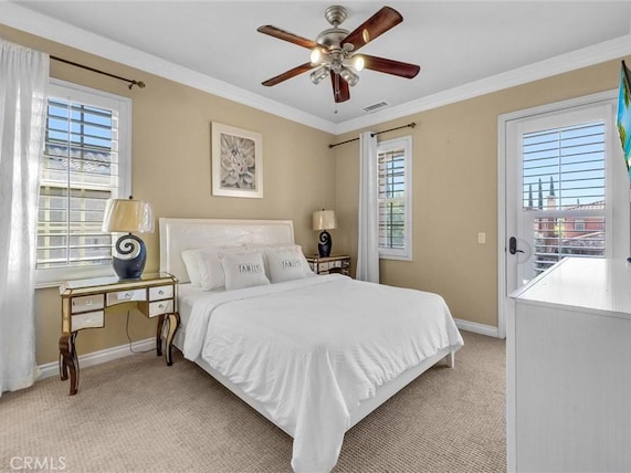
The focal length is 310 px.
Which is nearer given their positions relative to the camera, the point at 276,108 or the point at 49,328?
the point at 49,328

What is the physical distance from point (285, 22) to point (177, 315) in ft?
8.52

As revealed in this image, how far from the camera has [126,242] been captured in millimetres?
2779

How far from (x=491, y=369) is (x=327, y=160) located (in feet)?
11.7

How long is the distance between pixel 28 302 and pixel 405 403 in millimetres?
2859

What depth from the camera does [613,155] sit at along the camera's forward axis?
8.80ft

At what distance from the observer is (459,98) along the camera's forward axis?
3620mm

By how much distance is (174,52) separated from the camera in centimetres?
297

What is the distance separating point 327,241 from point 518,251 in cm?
235

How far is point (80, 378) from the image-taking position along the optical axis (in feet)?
8.39

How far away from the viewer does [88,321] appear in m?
2.33

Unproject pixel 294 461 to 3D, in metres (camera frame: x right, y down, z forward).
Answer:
(-0.10, 1.06, 1.48)

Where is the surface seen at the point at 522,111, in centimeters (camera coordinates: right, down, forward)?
(215, -130, 317)

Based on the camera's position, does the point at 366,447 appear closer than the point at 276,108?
Yes

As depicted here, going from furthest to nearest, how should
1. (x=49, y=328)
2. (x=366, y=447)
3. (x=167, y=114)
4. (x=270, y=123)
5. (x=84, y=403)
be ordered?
(x=270, y=123), (x=167, y=114), (x=49, y=328), (x=84, y=403), (x=366, y=447)

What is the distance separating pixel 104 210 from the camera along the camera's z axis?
9.42ft

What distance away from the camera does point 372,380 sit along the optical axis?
1.75 m

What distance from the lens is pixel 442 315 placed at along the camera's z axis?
248 cm

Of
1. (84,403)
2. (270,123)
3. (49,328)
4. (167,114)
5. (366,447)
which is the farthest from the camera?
(270,123)

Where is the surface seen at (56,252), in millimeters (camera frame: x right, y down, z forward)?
(-2134, 133, 2629)

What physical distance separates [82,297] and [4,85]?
5.35 ft

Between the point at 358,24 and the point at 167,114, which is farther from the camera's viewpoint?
the point at 167,114

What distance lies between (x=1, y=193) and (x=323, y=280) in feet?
8.65
